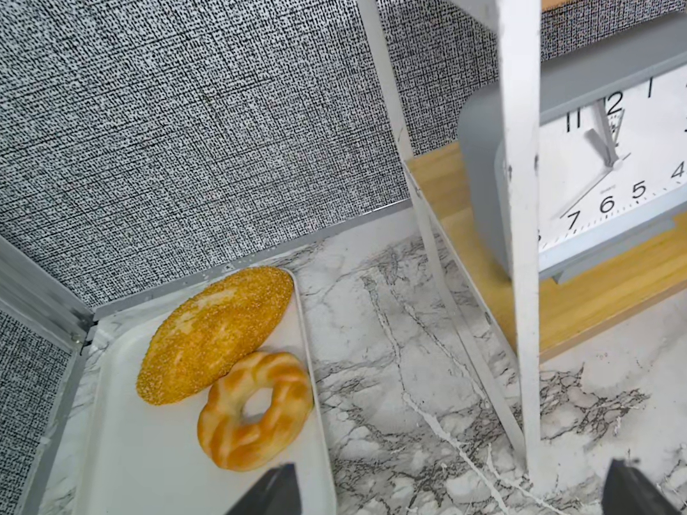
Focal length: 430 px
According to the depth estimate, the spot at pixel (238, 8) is 0.451 meters from the camera.
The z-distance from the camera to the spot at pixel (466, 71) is 0.499 meters.
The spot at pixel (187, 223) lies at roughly 0.602 meters from the camera.
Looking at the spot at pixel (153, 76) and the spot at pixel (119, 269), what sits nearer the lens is the spot at pixel (153, 76).
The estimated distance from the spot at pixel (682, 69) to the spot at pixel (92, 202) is 0.599 meters.
